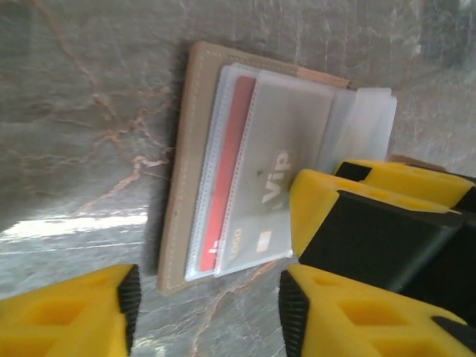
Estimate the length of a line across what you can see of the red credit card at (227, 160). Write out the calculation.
Actual size ≈ 8.6 cm
Endpoints: (203, 270), (246, 77)
Size in the image = √((246 − 203)² + (270 − 77)²) = 198 px
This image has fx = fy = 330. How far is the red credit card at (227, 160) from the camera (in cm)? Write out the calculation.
Depth = focal length × actual size ÷ size in the image = 330 × 8.6 ÷ 198 = 14.3 cm
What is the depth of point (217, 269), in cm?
15.3
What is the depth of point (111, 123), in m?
0.114
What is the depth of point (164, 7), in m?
0.112
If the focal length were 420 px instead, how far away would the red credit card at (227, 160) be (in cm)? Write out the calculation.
Depth = focal length × actual size ÷ size in the image = 420 × 8.6 ÷ 198 = 18.2 cm
